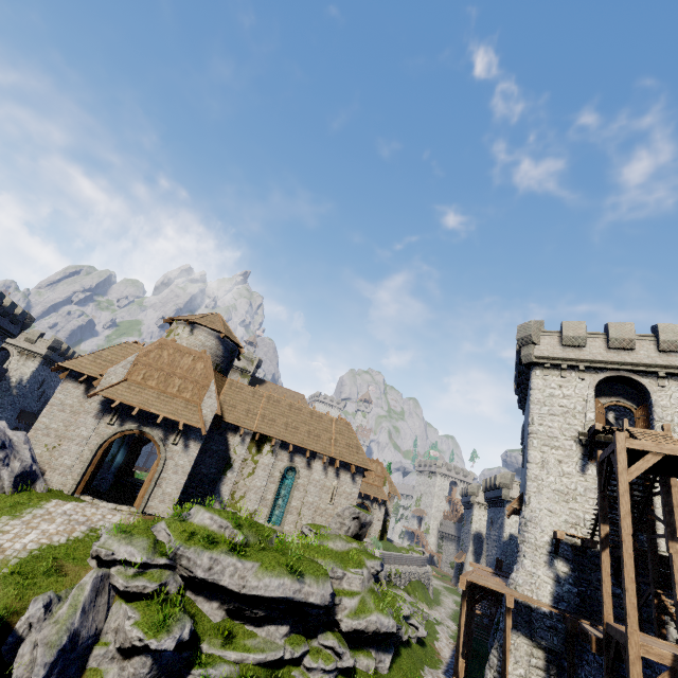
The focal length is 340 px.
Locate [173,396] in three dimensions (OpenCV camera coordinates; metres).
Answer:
(-9.79, 3.41, 20.02)

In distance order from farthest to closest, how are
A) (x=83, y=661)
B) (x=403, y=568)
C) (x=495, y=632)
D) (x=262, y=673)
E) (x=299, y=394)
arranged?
(x=299, y=394), (x=403, y=568), (x=495, y=632), (x=262, y=673), (x=83, y=661)

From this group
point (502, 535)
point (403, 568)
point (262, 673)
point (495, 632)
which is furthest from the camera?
point (502, 535)

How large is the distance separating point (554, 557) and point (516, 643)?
460 cm

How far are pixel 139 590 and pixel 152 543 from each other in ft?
4.92

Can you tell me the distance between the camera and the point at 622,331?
867 inches

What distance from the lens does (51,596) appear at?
33.9 feet

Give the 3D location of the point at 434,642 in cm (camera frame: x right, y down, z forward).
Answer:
(720, 2280, 2547)

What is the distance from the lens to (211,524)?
574 inches

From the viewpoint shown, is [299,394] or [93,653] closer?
[93,653]

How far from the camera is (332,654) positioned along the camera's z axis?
14781 millimetres

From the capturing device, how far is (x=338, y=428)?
27203 millimetres

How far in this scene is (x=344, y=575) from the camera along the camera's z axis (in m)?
17.1

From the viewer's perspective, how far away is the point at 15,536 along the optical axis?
12.5 meters

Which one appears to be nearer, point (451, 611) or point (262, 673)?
point (262, 673)

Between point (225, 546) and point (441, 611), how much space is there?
119 ft

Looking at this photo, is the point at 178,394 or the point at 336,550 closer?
the point at 336,550

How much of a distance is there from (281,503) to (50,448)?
1422 centimetres

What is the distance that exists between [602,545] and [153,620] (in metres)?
16.4

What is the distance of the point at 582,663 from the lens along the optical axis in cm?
1482

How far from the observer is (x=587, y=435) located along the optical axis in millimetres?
20500

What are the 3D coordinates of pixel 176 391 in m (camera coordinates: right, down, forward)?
(-9.71, 3.13, 20.25)

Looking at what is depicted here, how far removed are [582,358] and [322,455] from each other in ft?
62.0
